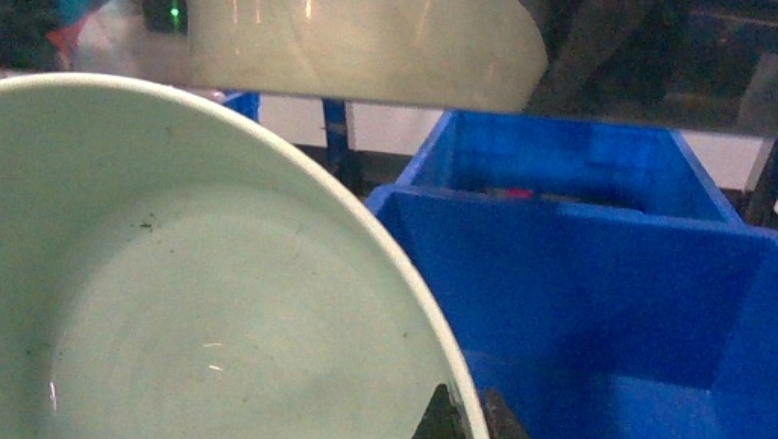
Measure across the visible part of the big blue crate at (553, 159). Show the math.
Real size ≈ 32.9 cm
Opposite edges: (423, 145), (709, 177)
Size in the image = √((709 - 423)² + (177 - 145)²) = 288 px
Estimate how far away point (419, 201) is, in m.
0.557
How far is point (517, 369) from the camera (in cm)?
60.5
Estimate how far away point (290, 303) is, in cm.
11.6
